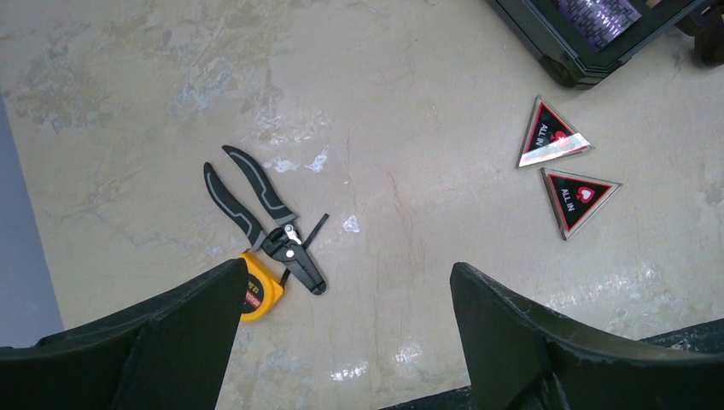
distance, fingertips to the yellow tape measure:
23.0 cm
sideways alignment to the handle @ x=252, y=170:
10.6 cm left
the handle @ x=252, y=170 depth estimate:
36.5 cm
